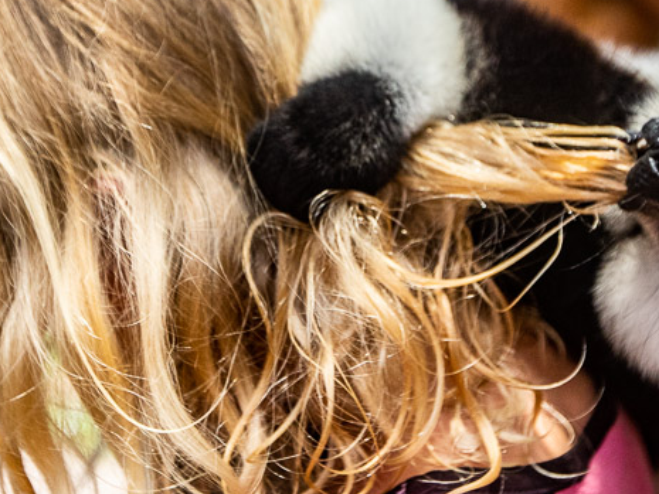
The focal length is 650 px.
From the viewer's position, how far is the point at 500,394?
0.46 m

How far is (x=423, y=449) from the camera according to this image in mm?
435

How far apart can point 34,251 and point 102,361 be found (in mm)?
100

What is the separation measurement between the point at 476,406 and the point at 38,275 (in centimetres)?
33

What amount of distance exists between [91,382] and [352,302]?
20 cm

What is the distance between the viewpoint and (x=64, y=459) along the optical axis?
52cm

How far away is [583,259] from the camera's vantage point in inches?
18.1

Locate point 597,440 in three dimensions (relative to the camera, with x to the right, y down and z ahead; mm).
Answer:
(192, 139, 453)

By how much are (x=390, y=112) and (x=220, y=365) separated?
0.75 feet

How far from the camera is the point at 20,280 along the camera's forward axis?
491mm

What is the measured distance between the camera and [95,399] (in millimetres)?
486

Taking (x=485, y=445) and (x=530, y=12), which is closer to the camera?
(x=485, y=445)

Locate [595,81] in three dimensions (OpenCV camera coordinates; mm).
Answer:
(201, -125, 484)

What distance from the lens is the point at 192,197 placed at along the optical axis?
19.4 inches

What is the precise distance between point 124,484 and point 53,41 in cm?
34

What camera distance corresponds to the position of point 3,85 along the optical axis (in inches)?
19.0

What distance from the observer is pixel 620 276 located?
1.46ft

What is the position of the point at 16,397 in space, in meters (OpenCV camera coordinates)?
(-0.23, 0.11, 0.48)

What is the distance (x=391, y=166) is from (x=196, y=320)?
18 centimetres
